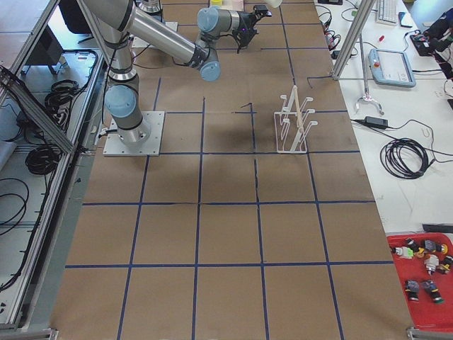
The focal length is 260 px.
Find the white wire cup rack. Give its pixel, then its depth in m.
(291, 129), 1.232 m
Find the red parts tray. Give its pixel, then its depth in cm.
(423, 261), 99.9 cm
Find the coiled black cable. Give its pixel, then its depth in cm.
(404, 158), 123.4 cm
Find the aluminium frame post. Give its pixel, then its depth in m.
(363, 13), 1.096 m
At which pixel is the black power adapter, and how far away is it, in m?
(379, 122), 1.331 m
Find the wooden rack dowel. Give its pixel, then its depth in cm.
(299, 120), 104.7 cm
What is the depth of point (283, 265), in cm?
94.1
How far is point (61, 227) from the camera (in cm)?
184.5
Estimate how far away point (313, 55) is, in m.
1.502
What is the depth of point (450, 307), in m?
0.929
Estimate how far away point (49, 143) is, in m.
1.952
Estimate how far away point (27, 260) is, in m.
1.587
